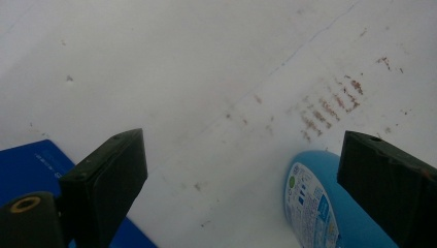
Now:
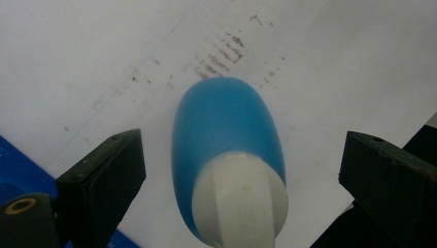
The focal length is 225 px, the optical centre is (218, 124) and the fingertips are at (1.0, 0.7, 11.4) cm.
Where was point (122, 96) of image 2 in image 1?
[211, 134]
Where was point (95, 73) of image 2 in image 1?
[184, 105]
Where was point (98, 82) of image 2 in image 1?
[186, 115]
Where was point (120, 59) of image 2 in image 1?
[215, 91]
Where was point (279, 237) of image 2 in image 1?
out of view
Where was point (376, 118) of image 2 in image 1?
out of view
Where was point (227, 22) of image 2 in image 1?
[349, 61]
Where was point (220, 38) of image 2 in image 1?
[336, 81]
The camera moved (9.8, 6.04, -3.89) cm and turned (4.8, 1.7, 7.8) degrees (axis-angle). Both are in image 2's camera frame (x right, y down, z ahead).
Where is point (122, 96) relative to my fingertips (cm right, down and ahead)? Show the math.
In image 1: (211, 134)
Lens distortion: small
With the camera's turn undone = (211, 134) rotated by (-4.8, -1.7, -7.8) degrees = (207, 154)
Parallax in x = 207 - 122 = 85 px
Pixels from centre = 207 - 218 = -11 px
Depth = (focal length * move right - pixels from centre * move ahead) / parallax = (225 * 9.8 - (-11) * (-3.89)) / 85 = (2205 - 42.79) / 85 = 2162.21 / 85 = 25.4 cm
Right of the camera ≈ -11.0 cm
Down from the camera ≈ -3.1 cm
From the fingertips = (right, down, depth) - fingertips = (-11.0, -3.1, 25.4) - (1.0, 0.7, 11.4) = (-12.0, -3.8, 14.0) cm
If I closed now, would that point be between the fingertips? no
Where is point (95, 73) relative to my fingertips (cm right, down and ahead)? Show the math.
In image 1: (184, 105)
Lens distortion: small
With the camera's turn undone = (184, 105) rotated by (-4.8, -1.7, -7.8) degrees = (176, 129)
Parallax in x = 176 - 95 = 81 px
Pixels from centre = 176 - 218 = -42 px
Depth = (focal length * move right - pixels from centre * move ahead) / parallax = (225 * 9.8 - (-42) * (-3.89)) / 81 = (2205 - 163.38) / 81 = 2041.62 / 81 = 25.2 cm
Right of the camera ≈ -14.0 cm
Down from the camera ≈ -5.7 cm
From the fingertips = (right, down, depth) - fingertips = (-14.0, -5.7, 25.2) - (1.0, 0.7, 11.4) = (-15.0, -6.4, 13.8) cm
If I closed now, would that point be between the fingertips? no
